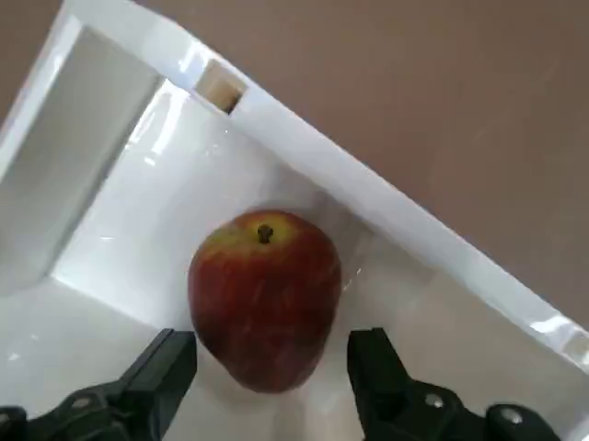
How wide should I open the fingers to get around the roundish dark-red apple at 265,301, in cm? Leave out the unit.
6.8
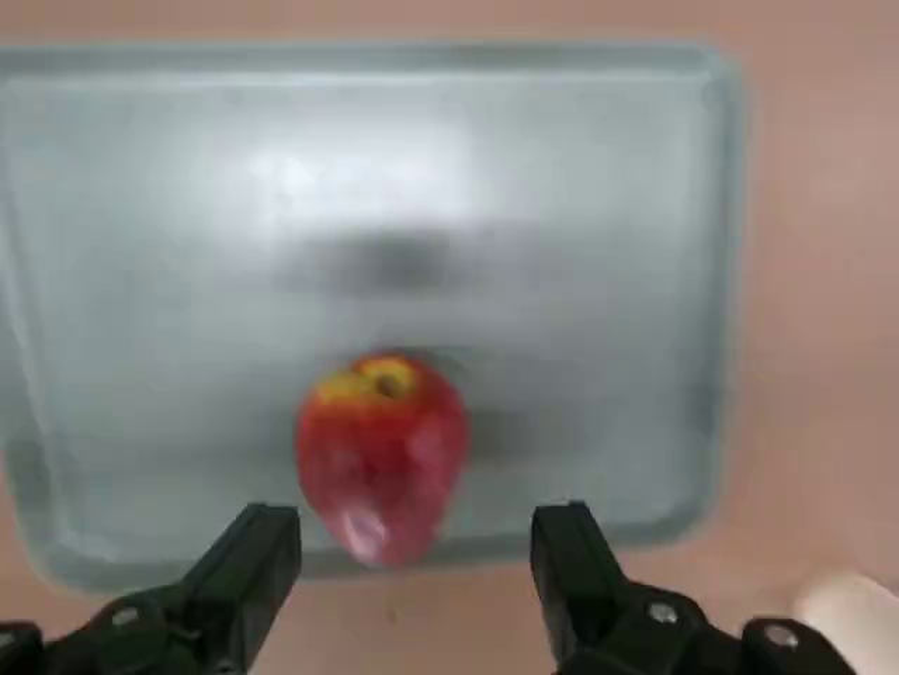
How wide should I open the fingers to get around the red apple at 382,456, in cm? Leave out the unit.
6.8
